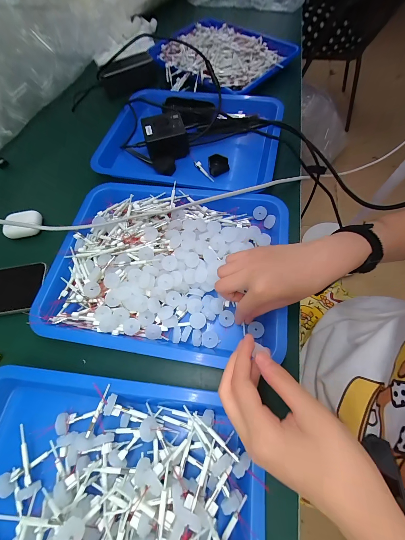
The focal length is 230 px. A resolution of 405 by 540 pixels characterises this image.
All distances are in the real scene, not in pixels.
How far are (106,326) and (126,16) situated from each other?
826 millimetres

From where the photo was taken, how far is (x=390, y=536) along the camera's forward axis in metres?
0.140

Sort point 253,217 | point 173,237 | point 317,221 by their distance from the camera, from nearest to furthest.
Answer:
point 173,237 → point 253,217 → point 317,221

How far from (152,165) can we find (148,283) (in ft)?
0.845

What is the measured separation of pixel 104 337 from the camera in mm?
285

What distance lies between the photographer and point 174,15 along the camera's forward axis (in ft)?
2.380

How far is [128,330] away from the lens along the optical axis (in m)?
0.293

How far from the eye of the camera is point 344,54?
4.620ft

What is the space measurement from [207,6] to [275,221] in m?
0.778

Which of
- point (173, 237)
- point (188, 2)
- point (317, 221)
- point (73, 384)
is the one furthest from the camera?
point (317, 221)

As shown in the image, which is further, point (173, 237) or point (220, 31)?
point (220, 31)

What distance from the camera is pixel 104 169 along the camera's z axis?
40.7cm

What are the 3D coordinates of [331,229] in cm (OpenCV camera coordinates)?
(71.2, -22.3, 127.2)

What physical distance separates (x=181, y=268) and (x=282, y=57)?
0.605 m

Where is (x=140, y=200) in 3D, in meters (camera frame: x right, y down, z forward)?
(-0.103, -0.115, 0.382)

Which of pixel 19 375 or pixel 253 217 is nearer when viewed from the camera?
pixel 19 375

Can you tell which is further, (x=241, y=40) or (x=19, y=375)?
(x=241, y=40)

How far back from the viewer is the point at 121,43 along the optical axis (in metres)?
0.641

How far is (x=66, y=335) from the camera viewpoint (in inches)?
11.33

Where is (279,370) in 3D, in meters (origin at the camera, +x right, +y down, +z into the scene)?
(0.064, 0.083, 0.192)

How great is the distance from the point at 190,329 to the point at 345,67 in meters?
2.436

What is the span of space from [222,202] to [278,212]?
3.50 inches

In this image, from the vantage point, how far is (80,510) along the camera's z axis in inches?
8.43
